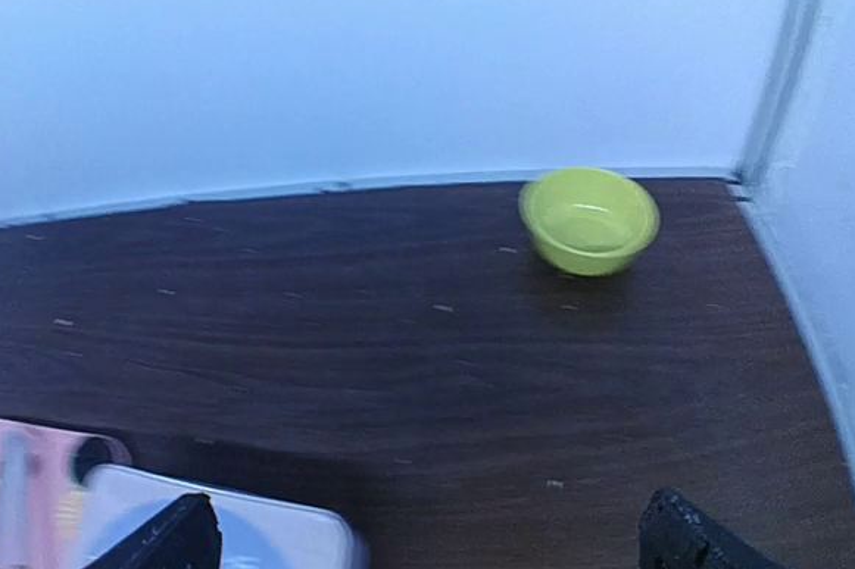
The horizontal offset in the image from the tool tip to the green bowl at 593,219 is 0.162 m right.
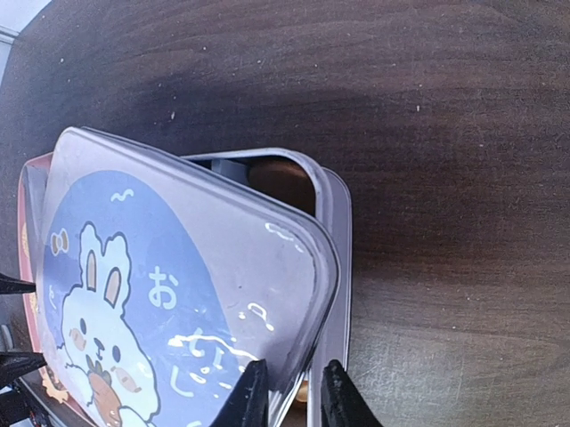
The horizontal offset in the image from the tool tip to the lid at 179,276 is 0.042 m left.
